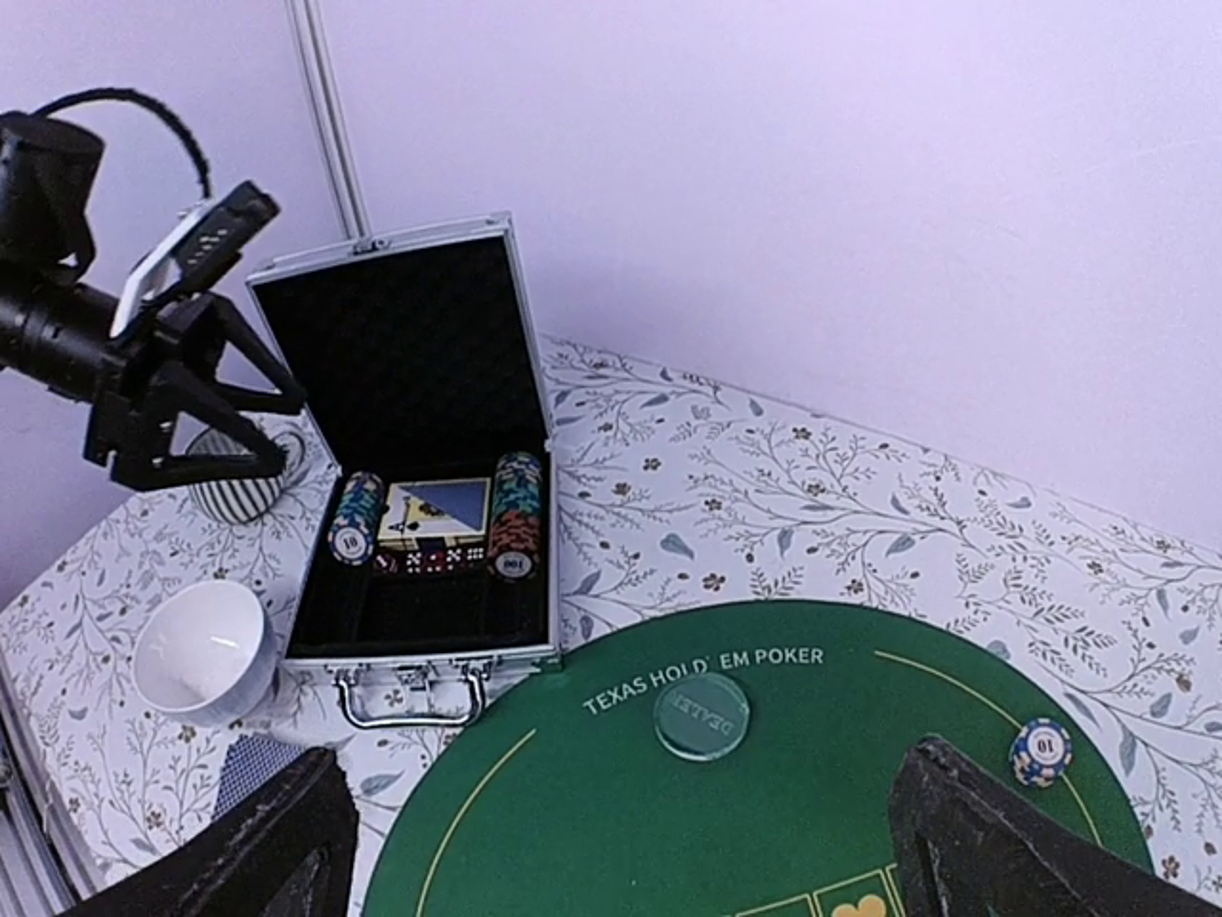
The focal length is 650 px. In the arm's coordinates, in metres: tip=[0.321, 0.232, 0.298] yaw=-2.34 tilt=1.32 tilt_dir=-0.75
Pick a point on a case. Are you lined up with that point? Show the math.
Case: pixel (405, 335)
Where the gripper would land if lowered straight down: below the image
Error right in the image ≈ -0.170 m
Error up in the image ≈ 0.390 m
Image right, in the arm's axes = (cos(yaw), sin(yaw)) = (cos(-2.34), sin(-2.34)) = (-0.696, -0.718)
Image up, in the arm's axes = (-sin(yaw), cos(yaw)) = (0.718, -0.696)
Move = error right * image right + error up * image up = -0.170 * (-0.696, -0.718) + 0.390 * (0.718, -0.696) = (0.398, -0.149) m
New position = tip + move = (0.321, 0.232) + (0.398, -0.149) = (0.719, 0.083) m
Length of the move = sqrt(0.398^2 + (-0.149)^2) = 0.425 m
Lined up (within 0.02 m)? 0.425 >= 0.02, so no
